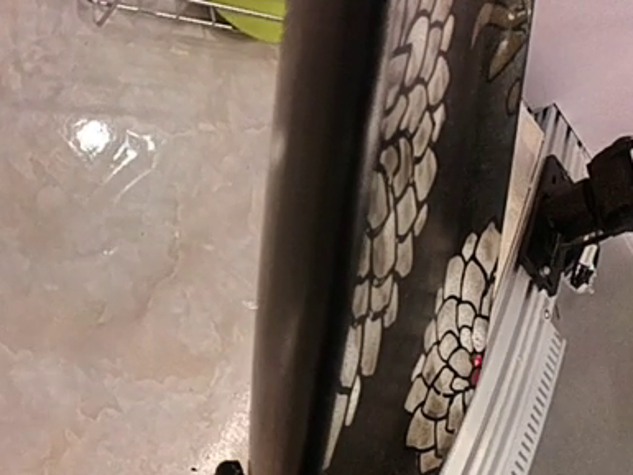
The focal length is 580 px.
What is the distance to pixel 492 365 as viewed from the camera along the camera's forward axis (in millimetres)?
518

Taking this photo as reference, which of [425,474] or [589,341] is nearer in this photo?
[425,474]

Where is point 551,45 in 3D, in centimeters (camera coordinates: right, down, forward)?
(32.7, -25.6, 72.5)

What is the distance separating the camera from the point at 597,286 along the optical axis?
70.5cm

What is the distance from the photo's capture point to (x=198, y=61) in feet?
1.342

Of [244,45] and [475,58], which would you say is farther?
[244,45]

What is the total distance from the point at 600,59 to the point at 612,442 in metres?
0.498

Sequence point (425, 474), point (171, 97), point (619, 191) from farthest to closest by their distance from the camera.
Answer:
point (619, 191), point (171, 97), point (425, 474)

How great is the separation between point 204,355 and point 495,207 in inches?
8.19

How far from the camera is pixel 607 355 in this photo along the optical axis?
2.223ft

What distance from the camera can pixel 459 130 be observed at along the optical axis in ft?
0.543

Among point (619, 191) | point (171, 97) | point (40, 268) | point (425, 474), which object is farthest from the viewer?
point (619, 191)

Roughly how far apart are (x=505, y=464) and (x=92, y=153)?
1.431 feet

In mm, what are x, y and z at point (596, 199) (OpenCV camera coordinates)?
(306, -37, 586)

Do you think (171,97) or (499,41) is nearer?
(499,41)

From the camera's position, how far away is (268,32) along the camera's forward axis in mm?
421

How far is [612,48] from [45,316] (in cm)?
73.7

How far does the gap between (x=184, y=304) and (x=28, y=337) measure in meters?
0.100

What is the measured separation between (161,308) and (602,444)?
560mm

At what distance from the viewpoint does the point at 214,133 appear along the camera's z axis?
15.71 inches

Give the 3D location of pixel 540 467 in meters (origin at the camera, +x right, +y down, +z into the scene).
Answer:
(0.226, 0.231, 0.526)

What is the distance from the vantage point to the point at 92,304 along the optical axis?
0.311 meters

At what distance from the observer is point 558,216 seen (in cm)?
62.6
